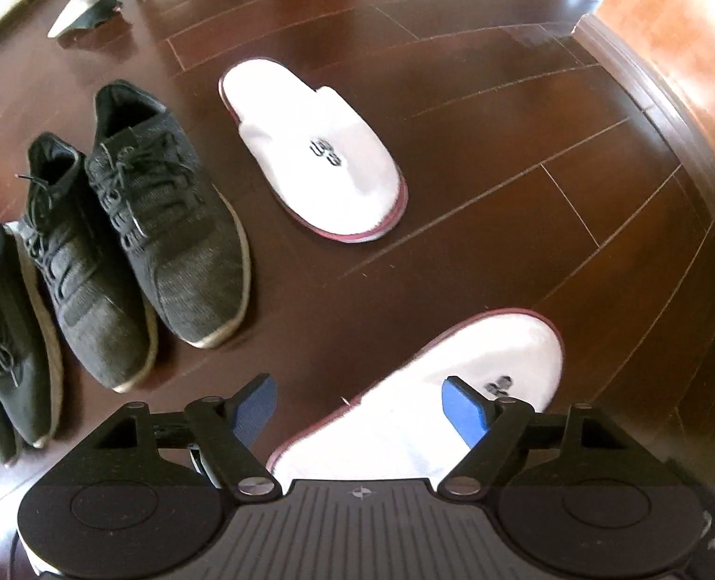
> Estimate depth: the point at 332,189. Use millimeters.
Around 284 mm
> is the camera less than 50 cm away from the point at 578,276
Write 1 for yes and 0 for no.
1
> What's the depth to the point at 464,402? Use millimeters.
Around 117 mm
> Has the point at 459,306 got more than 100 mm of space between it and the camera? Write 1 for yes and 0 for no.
1
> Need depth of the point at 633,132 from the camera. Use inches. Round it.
Around 15 in
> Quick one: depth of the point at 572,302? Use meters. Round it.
Around 0.32 m
